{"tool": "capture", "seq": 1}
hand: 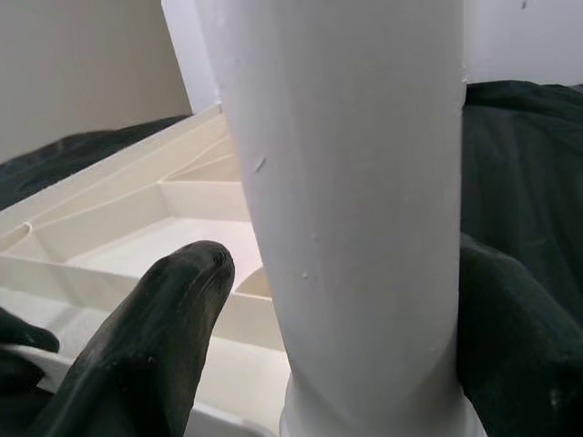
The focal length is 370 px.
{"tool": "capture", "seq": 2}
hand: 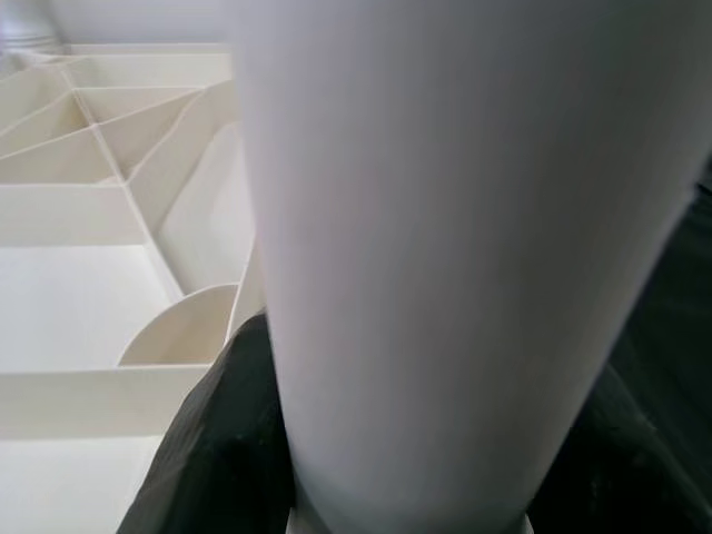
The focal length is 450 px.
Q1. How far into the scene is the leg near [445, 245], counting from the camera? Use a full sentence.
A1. The camera depth at the leg near [445, 245] is 4.3 centimeters.

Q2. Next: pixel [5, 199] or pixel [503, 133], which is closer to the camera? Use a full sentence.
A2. Comparing how far pixel [5, 199] and pixel [503, 133] are from the camera, the nearer is pixel [503, 133].

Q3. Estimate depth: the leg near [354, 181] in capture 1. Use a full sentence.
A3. The z-distance from the camera to the leg near [354, 181] in capture 1 is 5.3 centimeters.

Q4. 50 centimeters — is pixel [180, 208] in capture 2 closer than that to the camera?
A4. Yes.

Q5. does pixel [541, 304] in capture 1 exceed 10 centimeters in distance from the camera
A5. No.

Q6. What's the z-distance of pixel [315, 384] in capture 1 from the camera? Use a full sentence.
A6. Pixel [315, 384] in capture 1 appears at a camera distance of 7.2 centimeters.

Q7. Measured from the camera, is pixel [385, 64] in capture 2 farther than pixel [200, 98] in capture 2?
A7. No.

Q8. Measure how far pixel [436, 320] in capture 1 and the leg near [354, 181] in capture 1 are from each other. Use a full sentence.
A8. distance from pixel [436, 320] in capture 1 to the leg near [354, 181] in capture 1 is roughly 3.0 centimeters

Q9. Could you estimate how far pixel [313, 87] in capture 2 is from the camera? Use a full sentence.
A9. The range from the camera to pixel [313, 87] in capture 2 is 3.9 centimeters.

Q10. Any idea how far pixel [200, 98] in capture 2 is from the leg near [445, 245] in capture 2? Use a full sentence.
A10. The segment joining pixel [200, 98] in capture 2 and the leg near [445, 245] in capture 2 has a length of 34.6 centimeters.

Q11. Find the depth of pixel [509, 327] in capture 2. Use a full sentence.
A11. The camera depth at pixel [509, 327] in capture 2 is 4.8 centimeters.

